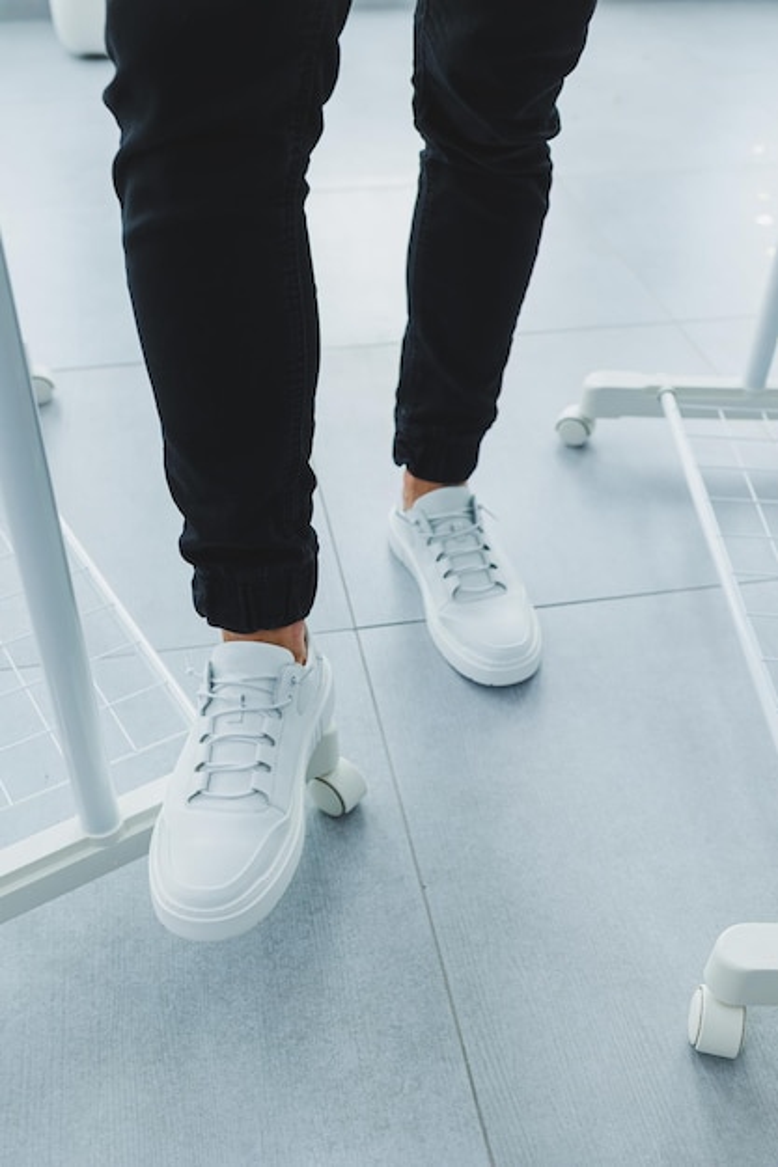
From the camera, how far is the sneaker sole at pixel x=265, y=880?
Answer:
126 cm.
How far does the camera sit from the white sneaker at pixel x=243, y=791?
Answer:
129 cm.
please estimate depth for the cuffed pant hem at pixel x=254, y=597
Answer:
128 cm.
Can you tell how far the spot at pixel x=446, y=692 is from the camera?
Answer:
156 cm.
